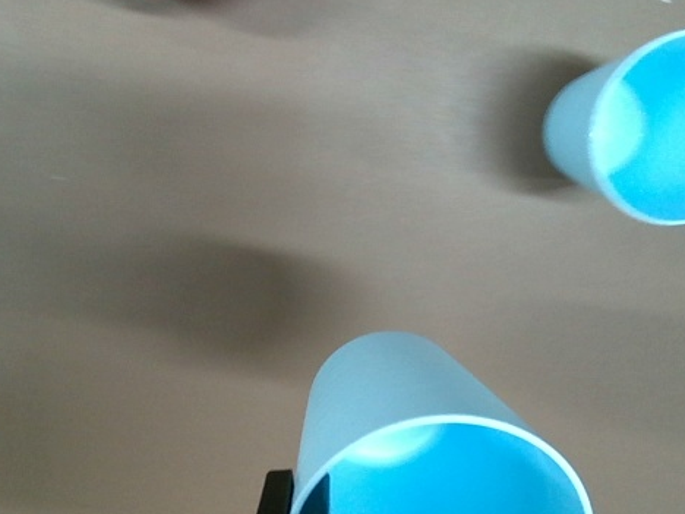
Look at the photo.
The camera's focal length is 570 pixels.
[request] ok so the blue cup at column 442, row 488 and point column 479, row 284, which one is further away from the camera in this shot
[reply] Point column 479, row 284.
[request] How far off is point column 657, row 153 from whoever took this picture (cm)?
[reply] 29.4 centimeters.
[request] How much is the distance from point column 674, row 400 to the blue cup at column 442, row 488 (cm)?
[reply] 23.4 centimeters.
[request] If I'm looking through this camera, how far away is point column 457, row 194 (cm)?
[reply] 31.9 centimeters.
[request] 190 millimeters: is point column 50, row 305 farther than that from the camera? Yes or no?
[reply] Yes.
